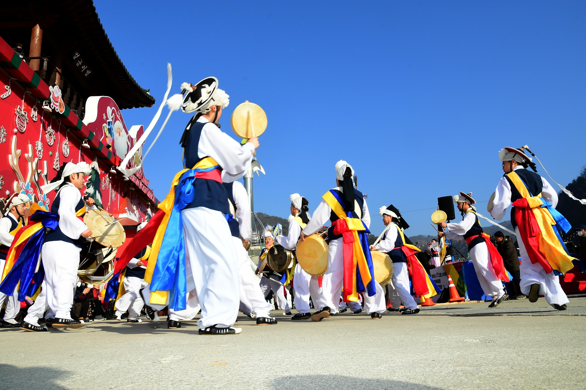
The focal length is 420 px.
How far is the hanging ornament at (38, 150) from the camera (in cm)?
889.1
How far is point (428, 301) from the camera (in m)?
9.328
